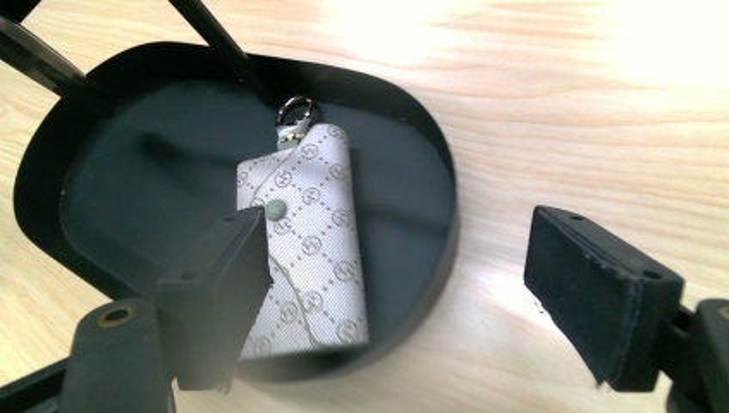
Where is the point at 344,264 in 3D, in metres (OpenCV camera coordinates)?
(-0.008, 0.024, 0.158)

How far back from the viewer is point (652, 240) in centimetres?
15.0

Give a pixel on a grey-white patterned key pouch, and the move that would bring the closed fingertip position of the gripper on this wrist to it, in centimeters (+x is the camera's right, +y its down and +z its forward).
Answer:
(313, 224), offset (-3.1, 0.2, 5.3)

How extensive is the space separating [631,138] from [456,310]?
112 mm

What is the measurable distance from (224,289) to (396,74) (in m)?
0.18

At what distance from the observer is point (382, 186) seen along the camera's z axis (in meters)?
0.19

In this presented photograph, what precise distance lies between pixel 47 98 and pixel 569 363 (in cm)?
43.1

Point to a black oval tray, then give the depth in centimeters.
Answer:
[129,188], 24.9 centimeters

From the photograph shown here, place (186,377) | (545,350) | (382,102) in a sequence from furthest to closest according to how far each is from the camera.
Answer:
(382,102), (545,350), (186,377)

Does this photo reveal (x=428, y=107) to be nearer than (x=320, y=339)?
No

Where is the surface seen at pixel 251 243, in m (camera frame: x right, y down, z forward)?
(-0.026, 0.009, 0.088)

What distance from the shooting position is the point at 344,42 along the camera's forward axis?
0.810ft

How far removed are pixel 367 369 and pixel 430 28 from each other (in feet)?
0.65

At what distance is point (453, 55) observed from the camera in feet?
0.71

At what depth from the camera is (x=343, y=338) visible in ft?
0.48

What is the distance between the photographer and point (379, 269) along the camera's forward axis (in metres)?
0.18

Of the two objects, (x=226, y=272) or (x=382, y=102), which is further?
(x=382, y=102)

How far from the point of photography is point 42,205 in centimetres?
25.0

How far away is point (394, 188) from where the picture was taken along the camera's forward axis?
0.19m
